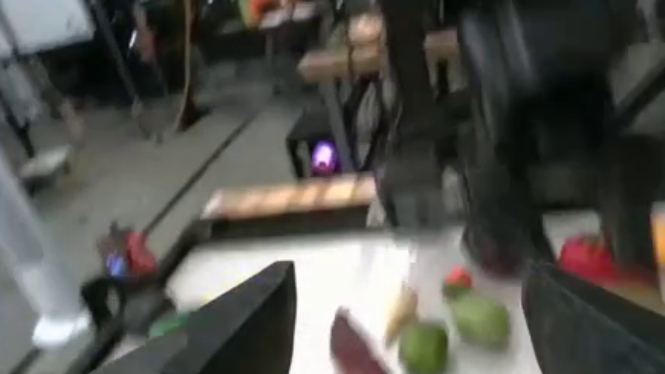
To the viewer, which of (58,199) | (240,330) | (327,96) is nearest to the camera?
(240,330)

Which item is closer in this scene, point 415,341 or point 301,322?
point 415,341

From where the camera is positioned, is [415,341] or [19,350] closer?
[415,341]

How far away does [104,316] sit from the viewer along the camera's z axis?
666 millimetres

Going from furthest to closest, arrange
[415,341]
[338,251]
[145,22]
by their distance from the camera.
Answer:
[145,22] → [338,251] → [415,341]

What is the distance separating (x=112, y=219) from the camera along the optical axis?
3208 millimetres

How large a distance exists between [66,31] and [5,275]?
2.805m

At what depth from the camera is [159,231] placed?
286.8 centimetres

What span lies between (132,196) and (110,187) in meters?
0.370

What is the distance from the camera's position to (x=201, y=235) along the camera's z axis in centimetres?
76.9

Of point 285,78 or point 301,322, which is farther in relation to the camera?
point 285,78

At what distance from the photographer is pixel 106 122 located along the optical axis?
5315mm

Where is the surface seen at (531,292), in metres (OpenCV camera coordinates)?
(0.041, 0.022, 0.098)

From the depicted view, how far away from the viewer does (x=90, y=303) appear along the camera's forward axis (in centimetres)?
67.5

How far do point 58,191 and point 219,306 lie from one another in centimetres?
433.7

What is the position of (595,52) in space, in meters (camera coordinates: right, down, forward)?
(0.112, -0.057, 0.205)

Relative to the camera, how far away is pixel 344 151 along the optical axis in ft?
7.363

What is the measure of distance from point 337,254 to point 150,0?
433.3 cm

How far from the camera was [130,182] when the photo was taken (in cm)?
376.0

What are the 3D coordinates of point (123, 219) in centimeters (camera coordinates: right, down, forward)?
(-130.3, 20.3, 316.8)

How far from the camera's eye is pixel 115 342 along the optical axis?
1.938ft

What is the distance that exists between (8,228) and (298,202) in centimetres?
164.9

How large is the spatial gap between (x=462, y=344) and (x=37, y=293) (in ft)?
7.107
